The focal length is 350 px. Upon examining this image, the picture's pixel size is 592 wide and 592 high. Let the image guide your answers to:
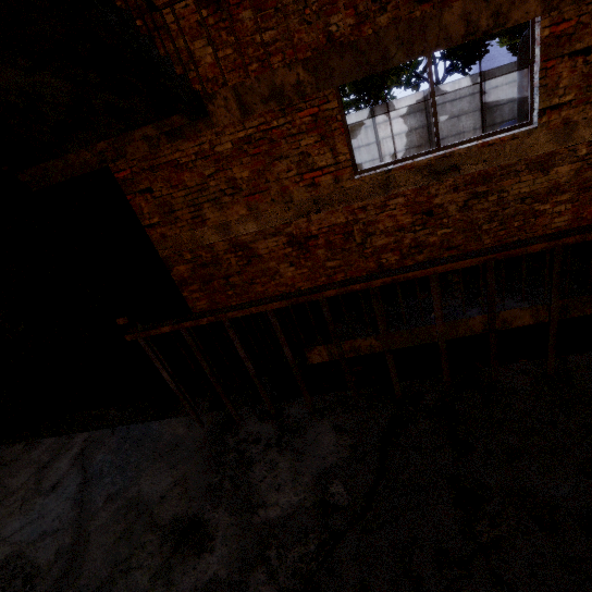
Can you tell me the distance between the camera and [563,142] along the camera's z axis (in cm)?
479

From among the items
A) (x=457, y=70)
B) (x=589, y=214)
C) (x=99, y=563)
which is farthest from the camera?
(x=457, y=70)

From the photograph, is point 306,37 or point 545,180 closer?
point 306,37

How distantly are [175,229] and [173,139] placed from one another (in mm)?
2537

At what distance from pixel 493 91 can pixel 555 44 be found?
1729 centimetres

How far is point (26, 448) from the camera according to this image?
2.67m

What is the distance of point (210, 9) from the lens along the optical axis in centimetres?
425

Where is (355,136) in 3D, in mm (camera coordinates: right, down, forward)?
(3452, -9341, 19713)

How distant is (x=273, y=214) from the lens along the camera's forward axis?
18.9 ft

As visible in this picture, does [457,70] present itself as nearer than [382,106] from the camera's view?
No

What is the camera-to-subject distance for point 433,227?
567 centimetres

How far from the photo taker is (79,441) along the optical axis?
100 inches

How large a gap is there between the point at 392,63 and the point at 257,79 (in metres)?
1.29

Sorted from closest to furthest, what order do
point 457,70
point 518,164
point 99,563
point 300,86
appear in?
point 99,563 → point 300,86 → point 518,164 → point 457,70

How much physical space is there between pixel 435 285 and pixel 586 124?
5.15 metres

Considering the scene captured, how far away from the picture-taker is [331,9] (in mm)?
4151

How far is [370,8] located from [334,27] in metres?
1.54

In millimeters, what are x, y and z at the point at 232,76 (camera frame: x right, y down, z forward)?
(-879, -3042, 4657)

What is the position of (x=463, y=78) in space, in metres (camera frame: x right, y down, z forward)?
(8.85, -11.55, 17.69)

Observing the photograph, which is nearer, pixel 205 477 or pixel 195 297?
pixel 205 477

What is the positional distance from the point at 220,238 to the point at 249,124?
6.47 feet

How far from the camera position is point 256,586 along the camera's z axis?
1500 mm

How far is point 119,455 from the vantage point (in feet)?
7.62
